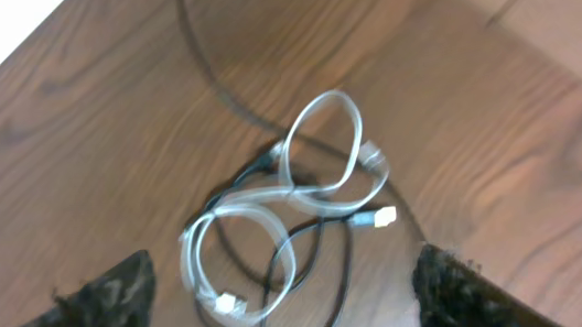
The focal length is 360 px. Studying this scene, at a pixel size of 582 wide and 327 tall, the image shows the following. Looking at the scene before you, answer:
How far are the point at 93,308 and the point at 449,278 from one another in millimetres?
75

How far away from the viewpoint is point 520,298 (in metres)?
0.339

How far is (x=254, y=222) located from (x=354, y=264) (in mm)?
109

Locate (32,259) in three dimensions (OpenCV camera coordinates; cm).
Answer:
(-29.0, 10.7, 38.9)

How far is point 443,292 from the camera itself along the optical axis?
3.36 inches

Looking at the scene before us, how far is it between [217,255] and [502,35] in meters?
0.378

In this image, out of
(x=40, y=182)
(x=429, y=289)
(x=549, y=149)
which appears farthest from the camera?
(x=40, y=182)

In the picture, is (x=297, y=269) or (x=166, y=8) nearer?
(x=297, y=269)

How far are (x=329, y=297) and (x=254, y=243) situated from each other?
9.1 cm

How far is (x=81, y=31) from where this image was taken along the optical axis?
431 mm

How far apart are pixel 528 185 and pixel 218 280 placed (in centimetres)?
32.1

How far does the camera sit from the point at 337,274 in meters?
0.357

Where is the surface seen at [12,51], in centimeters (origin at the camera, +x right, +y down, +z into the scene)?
(-34.8, -14.1, 42.8)

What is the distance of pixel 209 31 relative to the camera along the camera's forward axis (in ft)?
1.360

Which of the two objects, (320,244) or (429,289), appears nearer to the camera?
(429,289)

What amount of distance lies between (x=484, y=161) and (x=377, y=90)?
127 millimetres

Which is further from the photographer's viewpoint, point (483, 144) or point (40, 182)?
point (40, 182)

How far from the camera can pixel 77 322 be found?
0.063 meters

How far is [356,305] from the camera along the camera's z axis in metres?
0.351

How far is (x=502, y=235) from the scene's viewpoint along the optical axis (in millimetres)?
349

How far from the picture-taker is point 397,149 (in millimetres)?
371

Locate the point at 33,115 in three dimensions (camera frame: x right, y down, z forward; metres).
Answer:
(-0.313, -0.059, 0.418)

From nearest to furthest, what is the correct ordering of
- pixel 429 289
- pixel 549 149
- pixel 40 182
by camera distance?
pixel 429 289, pixel 549 149, pixel 40 182
